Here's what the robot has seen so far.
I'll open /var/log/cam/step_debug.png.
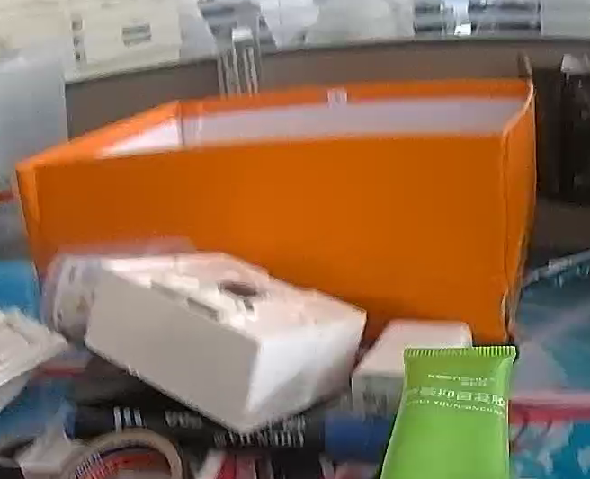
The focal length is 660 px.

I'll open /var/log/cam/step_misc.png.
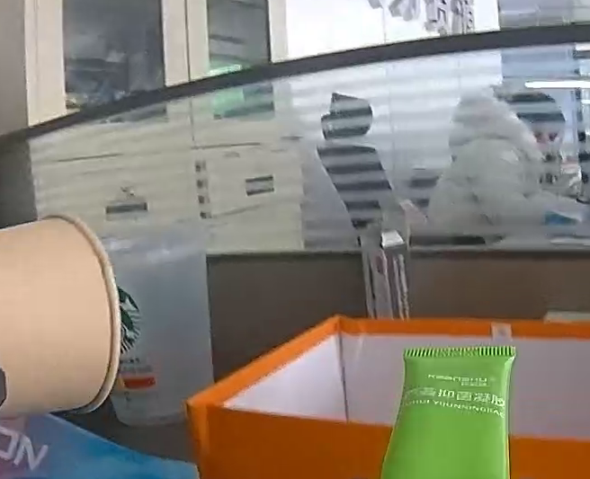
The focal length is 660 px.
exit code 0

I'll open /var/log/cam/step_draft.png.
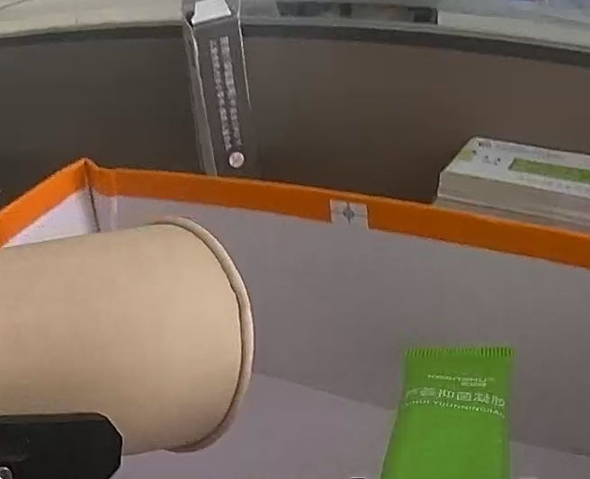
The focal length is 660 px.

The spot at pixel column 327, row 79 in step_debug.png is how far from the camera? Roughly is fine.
I'd say 67 centimeters.
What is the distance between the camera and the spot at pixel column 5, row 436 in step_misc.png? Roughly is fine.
It's about 58 centimeters away.
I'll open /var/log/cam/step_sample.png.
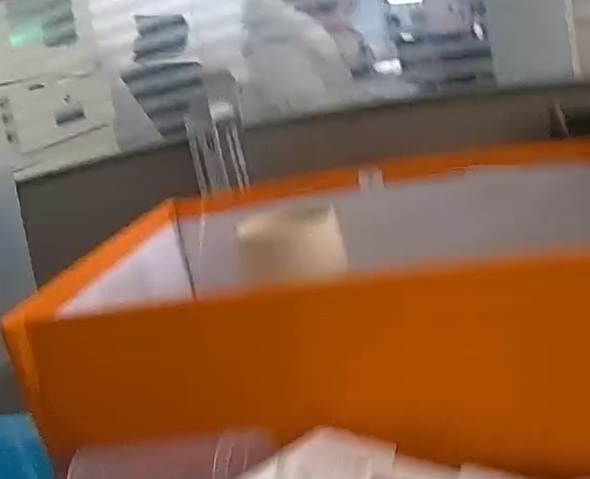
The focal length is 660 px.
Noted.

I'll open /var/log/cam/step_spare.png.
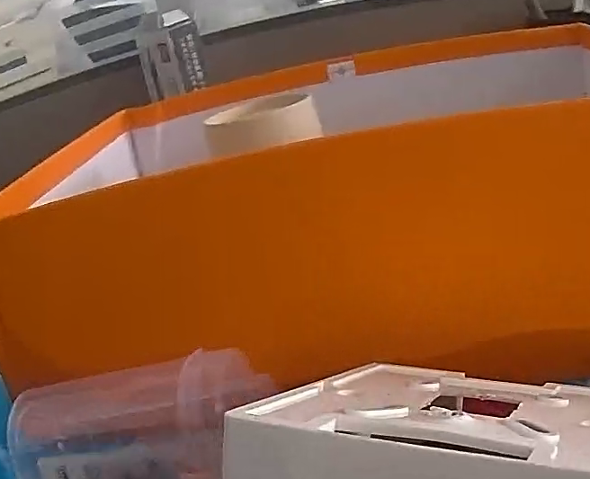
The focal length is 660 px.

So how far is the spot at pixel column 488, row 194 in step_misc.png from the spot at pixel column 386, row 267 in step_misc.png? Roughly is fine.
About 13 centimeters apart.
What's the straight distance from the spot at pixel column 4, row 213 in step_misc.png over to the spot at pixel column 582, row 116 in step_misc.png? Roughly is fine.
~93 centimeters
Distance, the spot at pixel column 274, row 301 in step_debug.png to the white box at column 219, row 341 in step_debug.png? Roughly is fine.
About 5 centimeters.
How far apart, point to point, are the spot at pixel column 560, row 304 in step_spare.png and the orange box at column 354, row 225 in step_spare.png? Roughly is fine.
7 centimeters or so.
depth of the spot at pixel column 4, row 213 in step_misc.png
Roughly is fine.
Looks like 110 centimeters.
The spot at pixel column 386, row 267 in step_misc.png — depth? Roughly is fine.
Roughly 63 centimeters from the viewpoint.
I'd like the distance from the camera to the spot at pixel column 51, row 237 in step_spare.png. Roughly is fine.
23 centimeters.
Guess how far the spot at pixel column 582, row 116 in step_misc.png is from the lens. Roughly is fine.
Close to 58 centimeters.
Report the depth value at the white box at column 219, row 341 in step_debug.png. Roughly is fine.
Its depth is about 23 centimeters.
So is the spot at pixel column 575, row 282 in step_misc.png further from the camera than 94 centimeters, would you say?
No
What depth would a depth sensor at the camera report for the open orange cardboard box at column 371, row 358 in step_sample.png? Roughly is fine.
About 24 centimeters from the camera.
